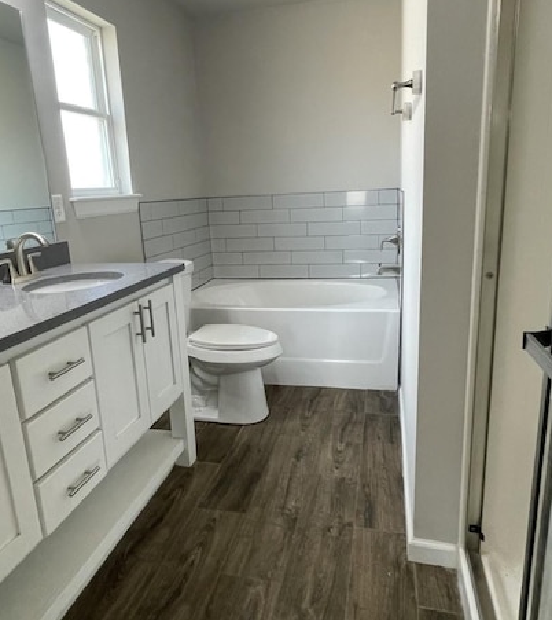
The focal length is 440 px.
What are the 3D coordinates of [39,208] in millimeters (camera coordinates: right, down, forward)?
(-1014, -435, 1850)

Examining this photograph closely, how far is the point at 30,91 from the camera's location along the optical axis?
1.78m

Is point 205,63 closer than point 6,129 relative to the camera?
No

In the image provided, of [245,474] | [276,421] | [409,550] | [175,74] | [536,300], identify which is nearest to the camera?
[536,300]

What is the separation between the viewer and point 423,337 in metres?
1.33

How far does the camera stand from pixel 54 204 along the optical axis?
1.92m

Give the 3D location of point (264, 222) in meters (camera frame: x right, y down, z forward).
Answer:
(-0.10, -0.71, 3.55)

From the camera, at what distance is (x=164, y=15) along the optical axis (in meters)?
2.84

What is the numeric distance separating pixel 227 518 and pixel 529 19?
179 centimetres

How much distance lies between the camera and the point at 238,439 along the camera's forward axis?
2.26 metres

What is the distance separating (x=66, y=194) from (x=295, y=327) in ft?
4.88

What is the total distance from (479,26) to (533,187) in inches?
16.6

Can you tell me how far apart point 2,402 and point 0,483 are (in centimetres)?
19

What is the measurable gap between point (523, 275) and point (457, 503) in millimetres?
744

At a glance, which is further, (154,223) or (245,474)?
(154,223)

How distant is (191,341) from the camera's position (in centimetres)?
241

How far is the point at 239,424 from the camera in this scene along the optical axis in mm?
2407

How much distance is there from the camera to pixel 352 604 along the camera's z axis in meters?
1.34

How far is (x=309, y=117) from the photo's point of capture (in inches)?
130

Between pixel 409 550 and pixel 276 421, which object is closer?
pixel 409 550

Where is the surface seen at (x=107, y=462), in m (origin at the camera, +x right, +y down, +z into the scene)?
(-0.55, 0.49, 1.43)

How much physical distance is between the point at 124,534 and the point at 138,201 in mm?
1762

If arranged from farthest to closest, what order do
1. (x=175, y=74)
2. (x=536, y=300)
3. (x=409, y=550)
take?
(x=175, y=74) → (x=409, y=550) → (x=536, y=300)
